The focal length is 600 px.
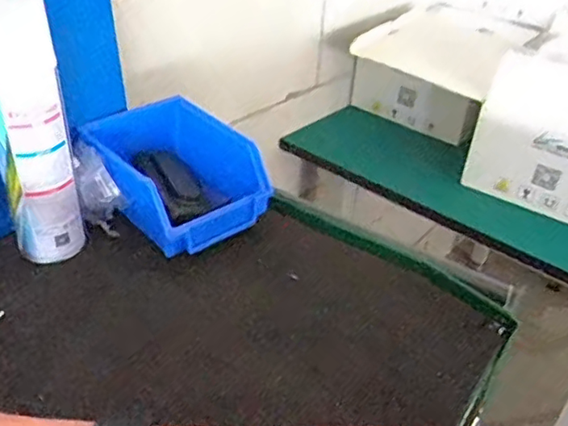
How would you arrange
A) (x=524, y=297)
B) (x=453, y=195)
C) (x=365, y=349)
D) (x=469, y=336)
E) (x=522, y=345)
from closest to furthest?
(x=469, y=336)
(x=365, y=349)
(x=453, y=195)
(x=524, y=297)
(x=522, y=345)

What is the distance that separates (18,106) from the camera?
396mm

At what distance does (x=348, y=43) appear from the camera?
92.4 cm

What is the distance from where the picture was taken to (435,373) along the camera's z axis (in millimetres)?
495

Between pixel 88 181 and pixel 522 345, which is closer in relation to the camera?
pixel 88 181

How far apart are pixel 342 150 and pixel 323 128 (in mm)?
47

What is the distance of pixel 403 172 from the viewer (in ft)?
2.658

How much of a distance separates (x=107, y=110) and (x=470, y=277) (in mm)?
355

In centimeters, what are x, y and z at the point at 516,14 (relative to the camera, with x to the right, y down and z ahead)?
(46.8, -39.9, 120.1)

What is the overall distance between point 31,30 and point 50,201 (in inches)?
4.77

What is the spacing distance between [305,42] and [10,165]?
62.1cm

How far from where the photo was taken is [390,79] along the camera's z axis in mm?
936

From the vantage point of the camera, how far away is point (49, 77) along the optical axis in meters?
0.404

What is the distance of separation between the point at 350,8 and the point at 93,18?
0.492 metres

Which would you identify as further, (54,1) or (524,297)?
(524,297)

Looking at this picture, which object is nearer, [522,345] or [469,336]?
[469,336]

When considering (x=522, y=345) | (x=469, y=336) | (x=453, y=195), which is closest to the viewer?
(x=469, y=336)

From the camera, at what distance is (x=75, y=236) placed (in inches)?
18.46

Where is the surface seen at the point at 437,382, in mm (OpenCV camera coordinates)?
(128, 142, 498)

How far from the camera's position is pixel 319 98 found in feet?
3.172

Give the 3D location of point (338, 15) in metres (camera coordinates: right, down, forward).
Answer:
(0.082, -0.296, 0.896)

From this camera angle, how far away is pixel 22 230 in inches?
17.80

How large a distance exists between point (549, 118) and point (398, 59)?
12.58 inches
